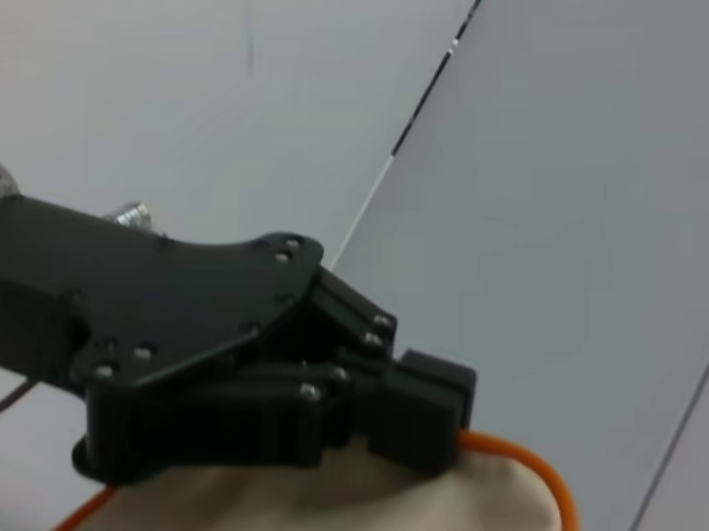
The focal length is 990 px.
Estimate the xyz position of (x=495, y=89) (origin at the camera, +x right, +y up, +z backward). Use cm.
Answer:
(12.5, 15.5, -87.5)

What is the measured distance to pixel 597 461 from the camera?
0.621 meters

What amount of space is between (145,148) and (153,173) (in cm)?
2.2

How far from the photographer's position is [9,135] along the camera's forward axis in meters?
0.764

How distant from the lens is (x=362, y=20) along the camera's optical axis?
2.975 ft

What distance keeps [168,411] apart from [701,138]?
22.06 inches

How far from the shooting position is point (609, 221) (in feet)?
2.314

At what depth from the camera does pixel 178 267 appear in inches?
9.72

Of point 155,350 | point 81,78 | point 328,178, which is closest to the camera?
point 155,350

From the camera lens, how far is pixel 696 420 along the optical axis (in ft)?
1.941

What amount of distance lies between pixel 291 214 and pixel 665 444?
0.427 meters

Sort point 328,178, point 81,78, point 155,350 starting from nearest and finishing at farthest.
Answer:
point 155,350 < point 81,78 < point 328,178

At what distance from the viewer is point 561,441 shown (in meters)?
0.647

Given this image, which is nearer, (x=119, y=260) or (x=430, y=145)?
(x=119, y=260)

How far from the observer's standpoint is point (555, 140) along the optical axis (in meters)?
0.788

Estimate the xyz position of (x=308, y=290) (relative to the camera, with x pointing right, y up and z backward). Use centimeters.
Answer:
(-1.1, -0.6, -24.2)

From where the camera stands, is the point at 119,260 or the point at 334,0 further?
the point at 334,0

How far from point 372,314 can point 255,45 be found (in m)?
0.658

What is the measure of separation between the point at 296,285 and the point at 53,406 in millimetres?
638

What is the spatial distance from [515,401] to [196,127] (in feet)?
1.176

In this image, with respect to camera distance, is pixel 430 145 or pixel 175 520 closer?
pixel 175 520

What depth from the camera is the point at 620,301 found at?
665 millimetres

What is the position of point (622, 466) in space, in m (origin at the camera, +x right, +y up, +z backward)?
(0.164, -0.123, -0.607)
